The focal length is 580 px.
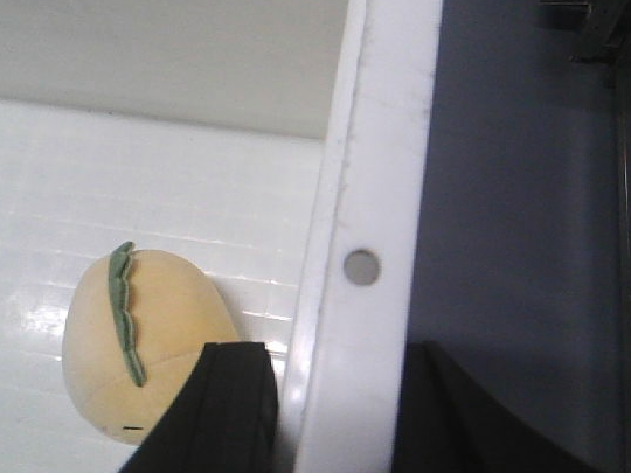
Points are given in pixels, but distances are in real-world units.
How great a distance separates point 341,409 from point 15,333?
0.302 m

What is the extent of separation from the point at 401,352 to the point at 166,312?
0.194 m

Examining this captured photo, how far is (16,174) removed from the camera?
0.359 metres

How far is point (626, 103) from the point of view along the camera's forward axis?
1.239m

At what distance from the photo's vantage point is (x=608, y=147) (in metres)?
1.294

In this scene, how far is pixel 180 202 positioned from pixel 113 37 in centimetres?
10.0

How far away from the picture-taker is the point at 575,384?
1082 mm

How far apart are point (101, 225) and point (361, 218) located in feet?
0.938

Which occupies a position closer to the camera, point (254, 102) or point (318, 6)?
point (318, 6)

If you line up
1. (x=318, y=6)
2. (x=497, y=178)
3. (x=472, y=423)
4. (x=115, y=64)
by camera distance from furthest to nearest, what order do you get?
(x=497, y=178) → (x=115, y=64) → (x=318, y=6) → (x=472, y=423)

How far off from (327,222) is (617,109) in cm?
139.5

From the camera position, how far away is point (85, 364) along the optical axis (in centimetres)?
25.2

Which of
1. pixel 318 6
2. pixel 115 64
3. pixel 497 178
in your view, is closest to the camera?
pixel 318 6

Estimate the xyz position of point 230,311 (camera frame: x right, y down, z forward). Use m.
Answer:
(-0.046, 0.041, 0.316)

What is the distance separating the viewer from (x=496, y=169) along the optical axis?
1.290 m

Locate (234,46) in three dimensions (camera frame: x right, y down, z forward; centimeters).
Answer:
(-3.7, -8.8, 26.5)

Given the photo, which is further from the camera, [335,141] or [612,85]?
[612,85]

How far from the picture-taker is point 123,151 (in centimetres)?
35.6

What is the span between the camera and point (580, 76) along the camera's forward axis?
54.61 inches

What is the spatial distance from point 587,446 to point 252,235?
3.126ft

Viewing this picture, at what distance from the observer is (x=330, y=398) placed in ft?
0.267

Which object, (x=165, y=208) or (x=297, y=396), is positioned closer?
(x=297, y=396)

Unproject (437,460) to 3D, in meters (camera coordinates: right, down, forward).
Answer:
(0.017, 0.031, 0.079)
